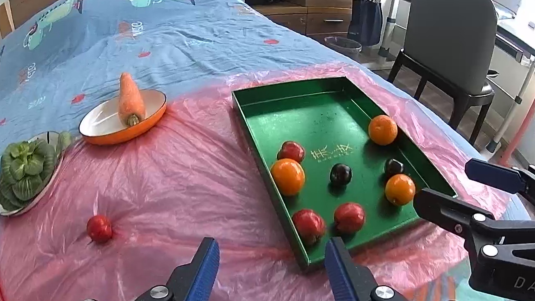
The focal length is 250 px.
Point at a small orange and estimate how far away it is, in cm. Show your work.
Pixel: (288, 173)
Endpoints: (280, 159), (297, 193)
Apparent size = sqrt((297 - 280)**2 + (193 - 159)**2) = 38 px
True size ~ 4.2 cm
Depth = focal length * true size / apparent size = 250 * 4.2 / 38 = 27.6 cm
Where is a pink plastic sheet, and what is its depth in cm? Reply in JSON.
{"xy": [176, 185], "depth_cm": 29.1}
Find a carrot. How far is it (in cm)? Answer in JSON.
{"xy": [130, 100], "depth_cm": 36.3}
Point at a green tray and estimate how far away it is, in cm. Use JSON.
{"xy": [326, 115], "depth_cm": 40.0}
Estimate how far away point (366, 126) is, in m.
0.38
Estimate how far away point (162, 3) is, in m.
0.87
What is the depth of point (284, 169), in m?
0.28
